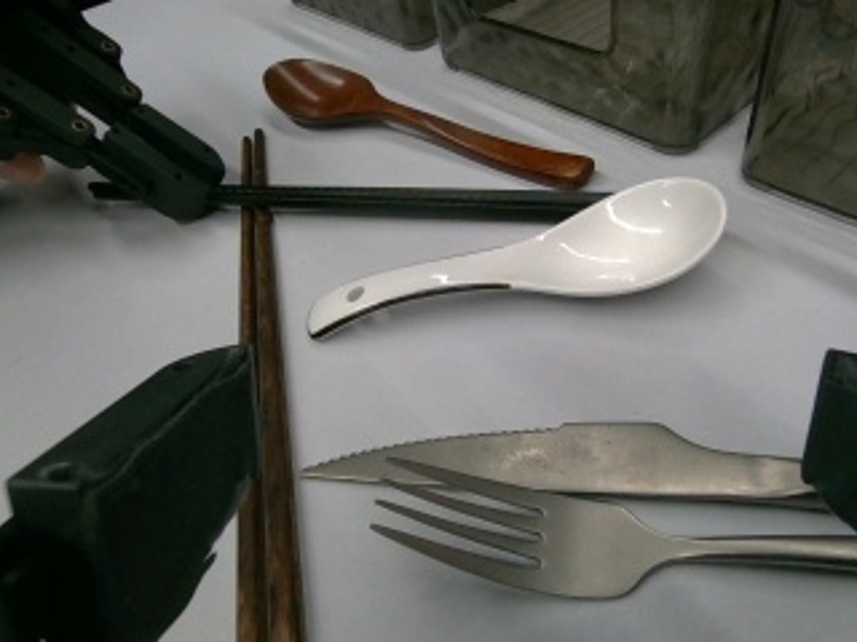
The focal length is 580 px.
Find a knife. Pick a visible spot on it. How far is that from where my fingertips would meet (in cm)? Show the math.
Where the fingertips would meet: at (517, 355), depth ~ 11.2 cm
Knife: at (630, 461), depth ~ 14.4 cm
Forward = object depth - fingertip depth = 14.4 - 11.2 = 3.2 cm
Right of the fingertips ~ 3.1 cm
Down from the fingertips ~ 2.8 cm
Total distance = sqrt(forward**2 + right**2 + down**2) = sqrt(3.2**2 + 3.1**2 + 2.8**2) = 5.3 cm
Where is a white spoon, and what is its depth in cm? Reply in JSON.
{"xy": [644, 234], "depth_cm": 18.1}
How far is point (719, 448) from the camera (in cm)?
14.5
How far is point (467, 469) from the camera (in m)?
0.151
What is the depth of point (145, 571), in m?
0.061
